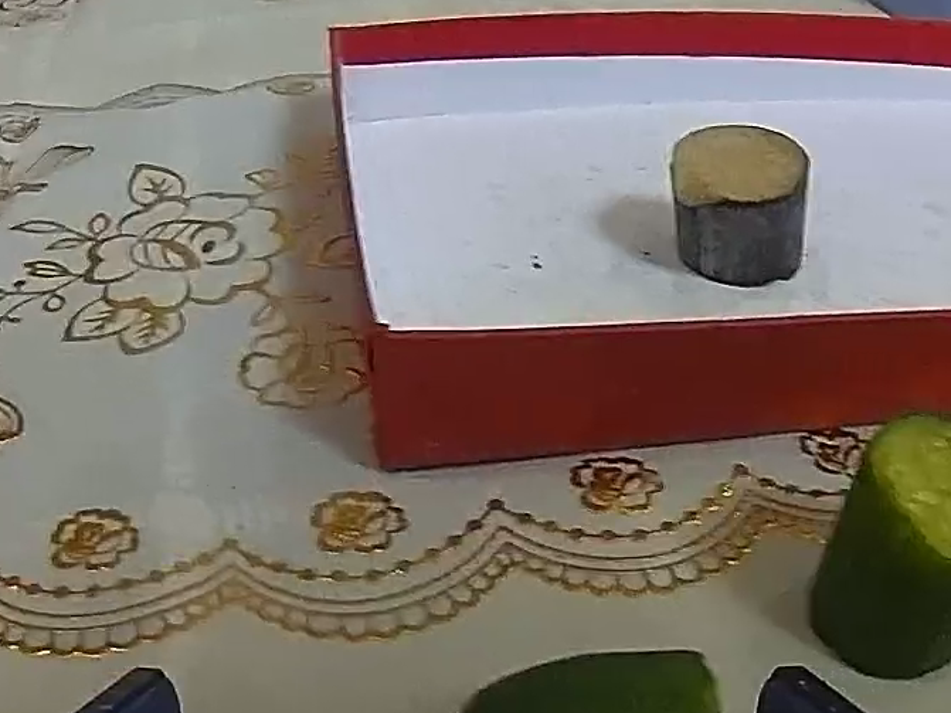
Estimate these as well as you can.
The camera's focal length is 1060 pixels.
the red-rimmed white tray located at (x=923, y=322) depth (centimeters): 21.1
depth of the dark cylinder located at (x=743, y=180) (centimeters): 25.4
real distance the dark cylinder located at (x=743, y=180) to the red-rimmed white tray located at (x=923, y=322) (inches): 2.6
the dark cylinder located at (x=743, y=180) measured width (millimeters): 33
